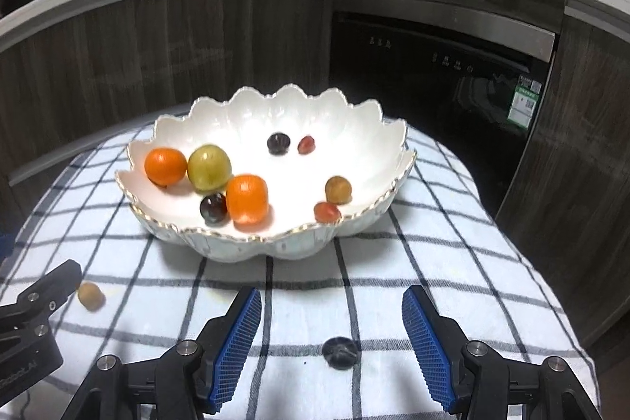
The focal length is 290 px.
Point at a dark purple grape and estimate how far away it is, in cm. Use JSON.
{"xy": [214, 204], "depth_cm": 24.2}
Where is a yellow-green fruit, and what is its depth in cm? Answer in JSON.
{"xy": [209, 168], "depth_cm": 27.1}
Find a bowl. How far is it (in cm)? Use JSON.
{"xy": [360, 146], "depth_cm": 33.1}
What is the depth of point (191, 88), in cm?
64.5
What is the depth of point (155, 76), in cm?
56.9
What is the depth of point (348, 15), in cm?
64.5
